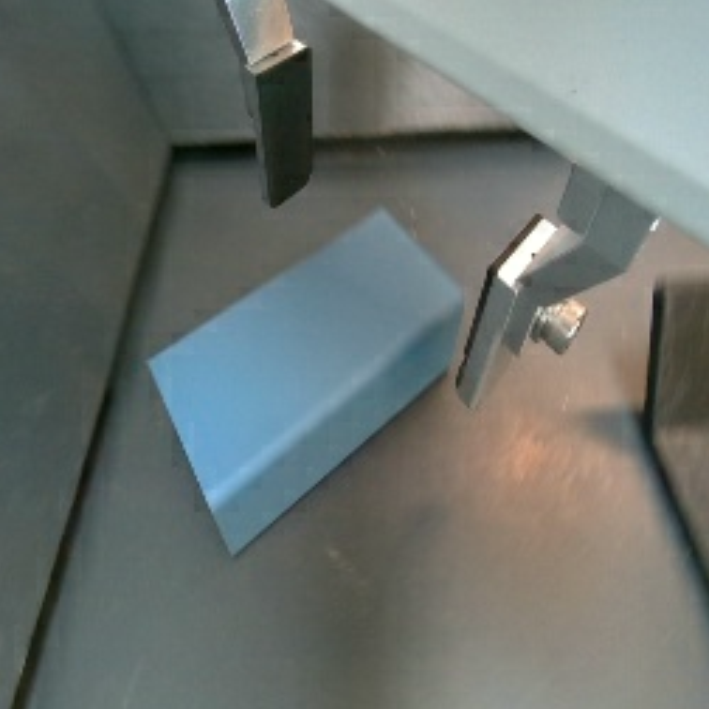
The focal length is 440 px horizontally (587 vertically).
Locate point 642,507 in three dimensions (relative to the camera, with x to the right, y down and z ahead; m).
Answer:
(0.101, 0.040, 0.155)

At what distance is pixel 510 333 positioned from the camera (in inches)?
4.67

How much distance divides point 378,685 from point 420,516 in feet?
0.14

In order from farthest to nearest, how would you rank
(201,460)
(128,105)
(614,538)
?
(128,105)
(614,538)
(201,460)

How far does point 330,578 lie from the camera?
0.464 feet

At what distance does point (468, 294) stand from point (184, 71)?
0.585 feet

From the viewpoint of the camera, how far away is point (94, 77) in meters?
0.21

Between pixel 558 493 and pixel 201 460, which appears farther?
pixel 558 493

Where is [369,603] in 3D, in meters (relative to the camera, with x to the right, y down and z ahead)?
(0.005, 0.059, 0.138)

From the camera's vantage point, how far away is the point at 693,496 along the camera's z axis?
15.0cm

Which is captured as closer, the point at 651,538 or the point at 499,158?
the point at 651,538

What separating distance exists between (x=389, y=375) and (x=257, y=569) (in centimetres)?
6.5

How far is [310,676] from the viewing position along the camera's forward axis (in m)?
0.13

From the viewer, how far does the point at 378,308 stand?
0.15 m

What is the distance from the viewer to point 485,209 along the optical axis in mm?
233

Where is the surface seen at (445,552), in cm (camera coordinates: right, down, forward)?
(3.0, 4.9, 14.6)

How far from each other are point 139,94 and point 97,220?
0.08m

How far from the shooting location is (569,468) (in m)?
0.16

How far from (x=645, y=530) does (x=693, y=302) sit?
0.203 ft

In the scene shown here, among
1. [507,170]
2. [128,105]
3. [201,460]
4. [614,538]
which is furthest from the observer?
[507,170]

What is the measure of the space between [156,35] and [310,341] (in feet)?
0.59

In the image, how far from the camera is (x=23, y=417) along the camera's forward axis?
5.51 inches

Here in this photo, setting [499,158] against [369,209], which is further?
[499,158]
